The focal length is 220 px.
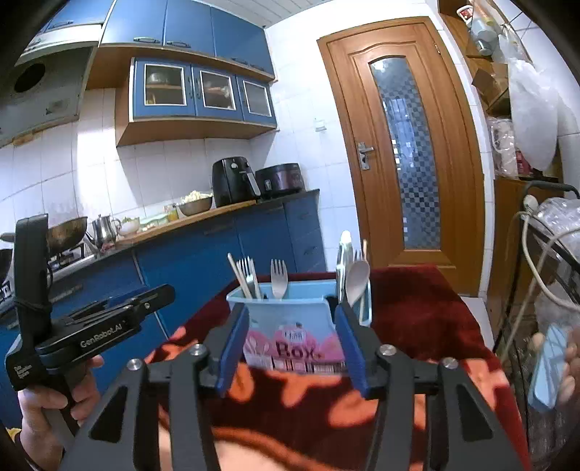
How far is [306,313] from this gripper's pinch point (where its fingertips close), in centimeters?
12.6

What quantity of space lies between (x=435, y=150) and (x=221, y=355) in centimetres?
141.9

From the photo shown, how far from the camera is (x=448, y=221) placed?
1096 mm

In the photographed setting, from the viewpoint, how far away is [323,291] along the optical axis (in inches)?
11.97

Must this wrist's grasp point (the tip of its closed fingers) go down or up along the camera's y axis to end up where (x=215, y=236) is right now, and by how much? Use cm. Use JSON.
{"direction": "up", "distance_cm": 9.8}

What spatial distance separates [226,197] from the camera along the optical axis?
46.19 inches

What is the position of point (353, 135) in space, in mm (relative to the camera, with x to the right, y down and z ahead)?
(403, -744, 1241)

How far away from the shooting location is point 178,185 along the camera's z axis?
119.2 cm

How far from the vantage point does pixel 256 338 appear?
0.285 meters

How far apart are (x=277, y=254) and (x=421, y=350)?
3.210ft

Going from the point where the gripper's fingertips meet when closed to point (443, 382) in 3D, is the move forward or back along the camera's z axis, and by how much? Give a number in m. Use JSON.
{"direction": "back", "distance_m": 0.074}

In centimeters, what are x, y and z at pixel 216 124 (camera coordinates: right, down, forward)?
(-43.8, -75.3, 111.1)

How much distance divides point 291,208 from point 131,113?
1.034 meters

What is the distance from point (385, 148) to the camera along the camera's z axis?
3.841 feet

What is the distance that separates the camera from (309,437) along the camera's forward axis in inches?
6.70

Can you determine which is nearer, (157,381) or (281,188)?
(157,381)

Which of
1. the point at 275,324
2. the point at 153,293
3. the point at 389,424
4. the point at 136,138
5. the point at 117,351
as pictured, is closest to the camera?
the point at 389,424

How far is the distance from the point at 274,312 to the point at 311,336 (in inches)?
2.12

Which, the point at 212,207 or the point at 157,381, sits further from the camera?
the point at 212,207

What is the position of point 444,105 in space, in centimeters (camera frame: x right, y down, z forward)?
(90.0, -85.6, 84.6)

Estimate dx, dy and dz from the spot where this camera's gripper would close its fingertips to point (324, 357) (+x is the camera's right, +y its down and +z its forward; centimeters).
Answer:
(4.2, 9.7, 12.8)

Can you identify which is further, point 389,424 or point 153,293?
point 153,293

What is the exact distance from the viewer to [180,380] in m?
0.060

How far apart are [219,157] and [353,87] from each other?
1047 mm

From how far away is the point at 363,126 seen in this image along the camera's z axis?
3.905ft

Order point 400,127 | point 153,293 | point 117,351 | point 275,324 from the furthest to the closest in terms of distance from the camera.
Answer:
point 400,127
point 117,351
point 275,324
point 153,293

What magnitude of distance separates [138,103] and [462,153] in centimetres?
170.2
